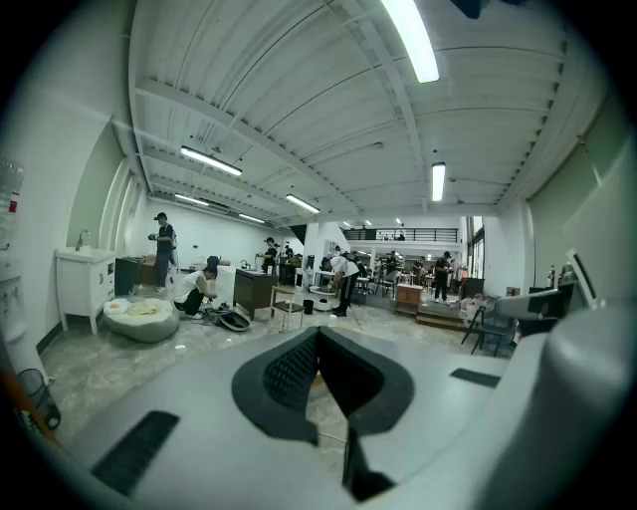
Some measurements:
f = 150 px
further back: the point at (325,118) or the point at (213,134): the point at (213,134)
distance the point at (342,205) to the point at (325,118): 9.9 feet
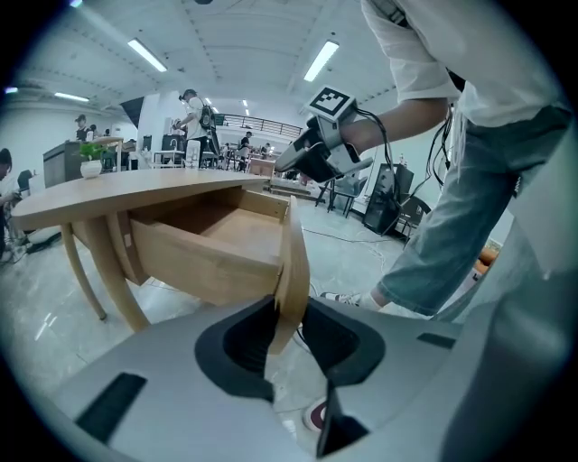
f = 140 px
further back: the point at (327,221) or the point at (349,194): the point at (349,194)
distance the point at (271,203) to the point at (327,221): 5.4 feet
